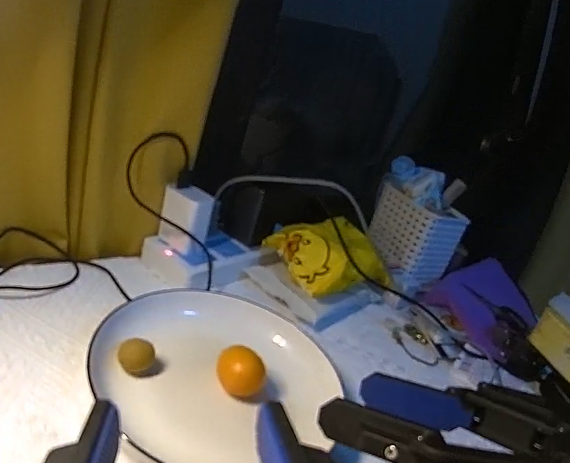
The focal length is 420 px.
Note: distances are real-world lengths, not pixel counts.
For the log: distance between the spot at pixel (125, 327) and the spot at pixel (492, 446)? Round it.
Roughly 13 inches in a straight line.
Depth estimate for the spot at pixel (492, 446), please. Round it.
I'd estimate 12 inches.
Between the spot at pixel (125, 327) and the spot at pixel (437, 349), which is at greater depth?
The spot at pixel (437, 349) is the more distant one.
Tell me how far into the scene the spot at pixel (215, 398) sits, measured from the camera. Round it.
Estimated at 10 inches.
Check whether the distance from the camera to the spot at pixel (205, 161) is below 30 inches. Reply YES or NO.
YES
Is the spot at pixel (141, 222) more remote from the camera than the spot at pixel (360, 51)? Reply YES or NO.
NO
